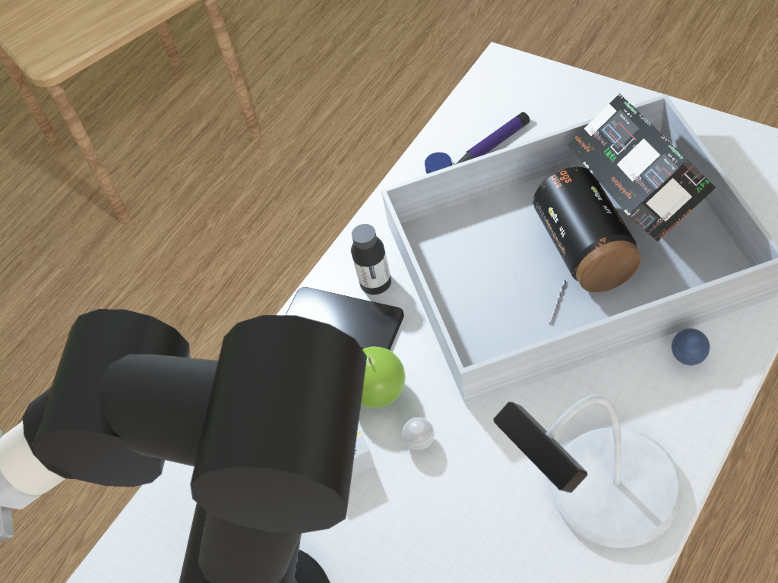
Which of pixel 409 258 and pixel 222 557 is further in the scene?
pixel 409 258

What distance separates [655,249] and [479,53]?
1.389 metres

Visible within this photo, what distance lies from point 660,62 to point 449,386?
1.522m

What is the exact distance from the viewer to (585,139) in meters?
1.302

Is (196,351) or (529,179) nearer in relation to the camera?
(529,179)

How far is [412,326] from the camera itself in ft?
4.180

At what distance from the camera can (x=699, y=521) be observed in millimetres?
1779

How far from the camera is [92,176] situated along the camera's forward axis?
249.2cm

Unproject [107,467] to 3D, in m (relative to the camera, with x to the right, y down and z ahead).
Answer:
(-0.236, 0.148, 0.853)

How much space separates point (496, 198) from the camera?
137.3cm

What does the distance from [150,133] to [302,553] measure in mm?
1697

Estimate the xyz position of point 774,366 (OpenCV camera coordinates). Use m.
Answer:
(0.734, 0.142, 1.936)

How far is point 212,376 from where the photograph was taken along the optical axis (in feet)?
2.393

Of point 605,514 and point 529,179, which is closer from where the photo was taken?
point 605,514

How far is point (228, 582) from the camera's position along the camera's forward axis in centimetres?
87.9

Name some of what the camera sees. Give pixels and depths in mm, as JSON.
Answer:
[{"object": "bottle", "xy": [370, 259], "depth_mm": 1253}, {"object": "jar", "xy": [586, 229], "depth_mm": 1215}]

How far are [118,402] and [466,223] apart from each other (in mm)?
667

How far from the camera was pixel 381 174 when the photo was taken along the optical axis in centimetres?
236.5
